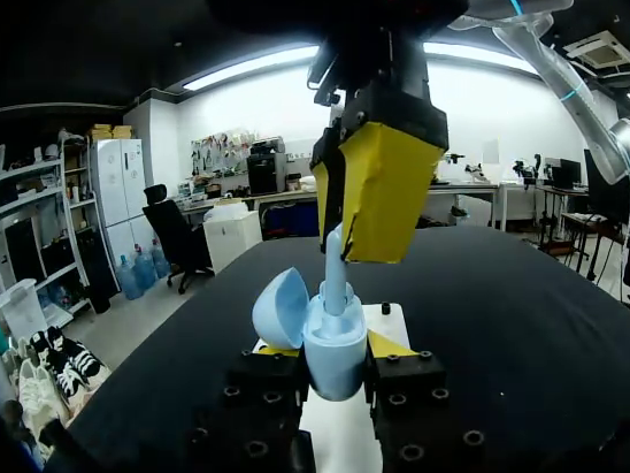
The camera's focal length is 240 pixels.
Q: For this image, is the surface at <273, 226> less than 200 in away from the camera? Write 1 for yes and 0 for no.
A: 1
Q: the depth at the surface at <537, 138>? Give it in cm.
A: The surface at <537, 138> sits about 214.8 cm away.
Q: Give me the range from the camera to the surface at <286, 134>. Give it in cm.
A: Somewhere near 297.5 cm.
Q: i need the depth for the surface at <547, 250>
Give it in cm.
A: It's roughly 176.3 cm from the lens.
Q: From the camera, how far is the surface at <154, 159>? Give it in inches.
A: 112.5 in.
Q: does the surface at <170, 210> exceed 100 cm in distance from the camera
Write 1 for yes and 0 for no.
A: 1
